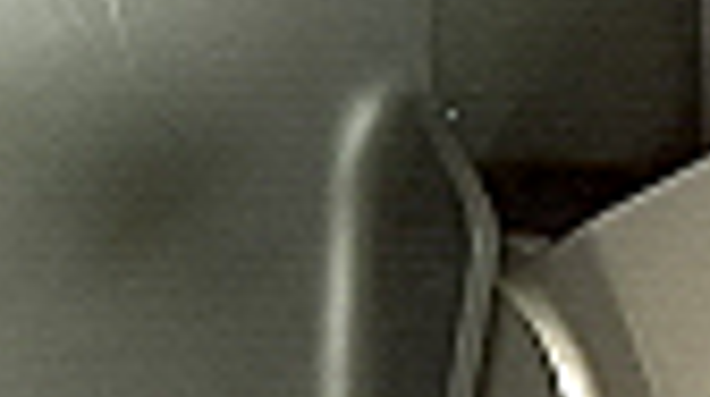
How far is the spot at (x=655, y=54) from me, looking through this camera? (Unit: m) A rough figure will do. It's about 0.38 metres away.
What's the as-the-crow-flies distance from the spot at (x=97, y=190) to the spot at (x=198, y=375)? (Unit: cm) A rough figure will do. ~7 centimetres
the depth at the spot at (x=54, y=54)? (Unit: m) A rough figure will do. That's 0.23 metres.
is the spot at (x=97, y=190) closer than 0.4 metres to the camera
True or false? true
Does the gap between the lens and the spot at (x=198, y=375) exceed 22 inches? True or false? false
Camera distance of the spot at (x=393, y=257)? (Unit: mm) About 272 millimetres.
